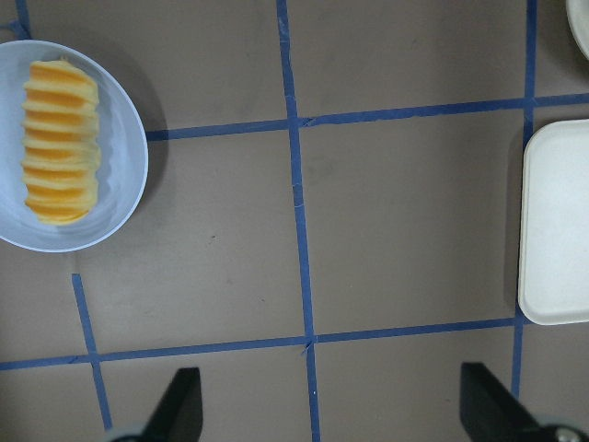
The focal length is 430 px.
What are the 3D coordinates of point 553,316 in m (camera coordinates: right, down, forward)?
(0.291, 0.106, 0.480)

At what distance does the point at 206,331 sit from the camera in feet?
1.579

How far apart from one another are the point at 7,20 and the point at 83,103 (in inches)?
4.59

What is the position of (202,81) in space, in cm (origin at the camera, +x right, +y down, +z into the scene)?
(-9.1, -13.7, 41.6)

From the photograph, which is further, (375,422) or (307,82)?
(375,422)

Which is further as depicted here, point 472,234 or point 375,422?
point 375,422

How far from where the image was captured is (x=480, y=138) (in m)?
0.436

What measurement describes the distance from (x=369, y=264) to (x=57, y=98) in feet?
1.124

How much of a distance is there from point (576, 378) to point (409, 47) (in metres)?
0.431

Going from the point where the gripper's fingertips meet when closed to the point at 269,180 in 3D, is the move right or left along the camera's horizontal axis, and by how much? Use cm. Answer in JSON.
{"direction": "left", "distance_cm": 4.0}

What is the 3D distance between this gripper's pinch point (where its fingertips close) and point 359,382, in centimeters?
37.2

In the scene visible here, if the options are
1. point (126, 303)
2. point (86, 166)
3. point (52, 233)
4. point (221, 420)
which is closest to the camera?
point (86, 166)

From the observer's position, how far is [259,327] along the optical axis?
0.482m

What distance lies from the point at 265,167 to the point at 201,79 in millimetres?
105

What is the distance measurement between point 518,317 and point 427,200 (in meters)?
0.178

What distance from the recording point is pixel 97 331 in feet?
1.565

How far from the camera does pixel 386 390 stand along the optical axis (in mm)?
507

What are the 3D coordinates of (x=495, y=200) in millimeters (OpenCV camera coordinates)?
(212, -23, 452)

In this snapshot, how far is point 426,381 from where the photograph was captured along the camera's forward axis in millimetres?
505

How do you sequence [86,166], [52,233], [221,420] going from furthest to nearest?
[221,420] > [52,233] > [86,166]

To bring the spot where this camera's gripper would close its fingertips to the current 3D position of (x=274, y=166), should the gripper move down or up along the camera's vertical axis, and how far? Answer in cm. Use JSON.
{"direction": "up", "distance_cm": 11.5}

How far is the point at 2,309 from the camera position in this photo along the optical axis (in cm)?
46.6

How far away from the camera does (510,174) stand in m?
0.445

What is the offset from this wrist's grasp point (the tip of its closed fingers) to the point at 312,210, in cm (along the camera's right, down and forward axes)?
(0.5, -7.0, 29.0)

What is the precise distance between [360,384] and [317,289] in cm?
13.1

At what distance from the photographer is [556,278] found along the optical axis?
0.471 m

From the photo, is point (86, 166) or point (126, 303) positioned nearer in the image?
point (86, 166)
